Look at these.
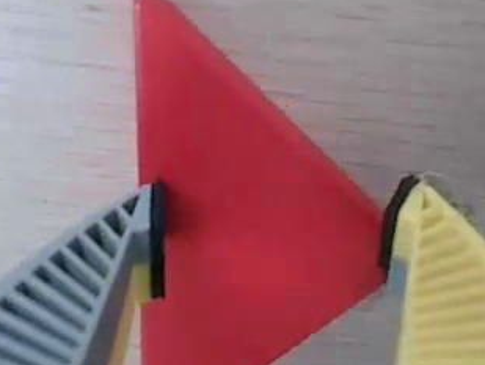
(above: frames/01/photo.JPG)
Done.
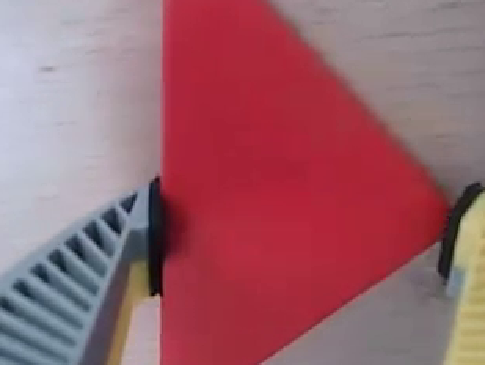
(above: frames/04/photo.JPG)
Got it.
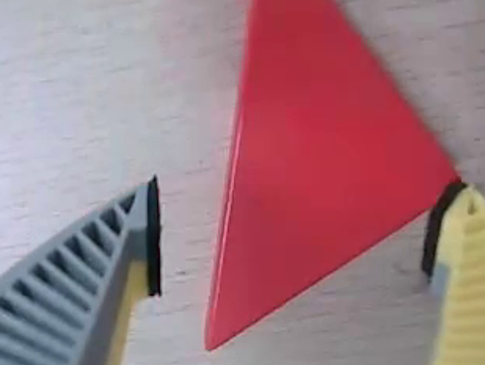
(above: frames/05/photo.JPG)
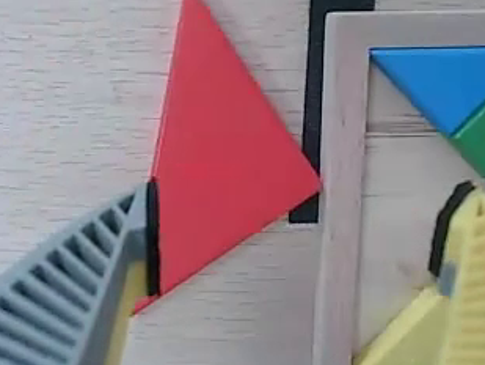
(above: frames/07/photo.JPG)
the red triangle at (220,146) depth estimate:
8.0 in
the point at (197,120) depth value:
7.9 in
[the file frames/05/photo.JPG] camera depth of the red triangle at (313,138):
5.8 in
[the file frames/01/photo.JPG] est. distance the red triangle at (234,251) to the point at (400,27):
1.9 in
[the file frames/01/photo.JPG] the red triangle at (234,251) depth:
5.1 in
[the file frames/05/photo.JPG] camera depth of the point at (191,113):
5.8 in
